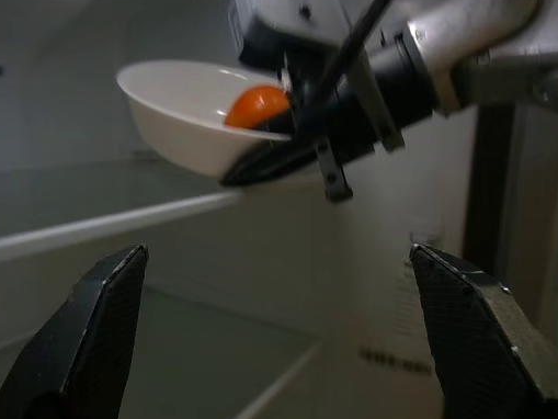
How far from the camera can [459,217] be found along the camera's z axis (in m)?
0.376

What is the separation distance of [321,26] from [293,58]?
0.020m

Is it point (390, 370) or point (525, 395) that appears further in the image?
point (390, 370)

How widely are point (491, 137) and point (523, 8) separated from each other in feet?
0.486

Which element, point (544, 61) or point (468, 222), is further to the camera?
point (468, 222)

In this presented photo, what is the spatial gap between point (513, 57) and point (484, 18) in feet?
0.082

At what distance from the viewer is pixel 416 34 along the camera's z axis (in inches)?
9.64

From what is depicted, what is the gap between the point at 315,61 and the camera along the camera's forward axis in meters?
0.222

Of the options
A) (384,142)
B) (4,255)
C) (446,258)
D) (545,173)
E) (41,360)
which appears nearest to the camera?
(41,360)

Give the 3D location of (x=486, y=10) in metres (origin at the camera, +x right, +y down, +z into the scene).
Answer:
(0.105, -0.101, 0.230)

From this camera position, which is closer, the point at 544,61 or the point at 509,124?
the point at 544,61

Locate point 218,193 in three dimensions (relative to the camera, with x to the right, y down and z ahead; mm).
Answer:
(-41, -11, 296)

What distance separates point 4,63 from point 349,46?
14.10 inches

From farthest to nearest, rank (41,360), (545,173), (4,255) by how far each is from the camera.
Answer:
(545,173) > (4,255) > (41,360)

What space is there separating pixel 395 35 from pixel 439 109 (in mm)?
49

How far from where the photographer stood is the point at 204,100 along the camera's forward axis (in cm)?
36.8

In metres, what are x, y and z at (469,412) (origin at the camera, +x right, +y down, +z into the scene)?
(0.034, 0.036, 0.081)

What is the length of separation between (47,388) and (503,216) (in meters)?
0.370

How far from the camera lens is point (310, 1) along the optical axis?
21.6 centimetres

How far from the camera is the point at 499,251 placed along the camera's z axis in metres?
0.367

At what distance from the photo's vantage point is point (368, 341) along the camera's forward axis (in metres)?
0.423

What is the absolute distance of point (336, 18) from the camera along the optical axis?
0.221 m

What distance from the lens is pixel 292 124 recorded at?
28.4 cm
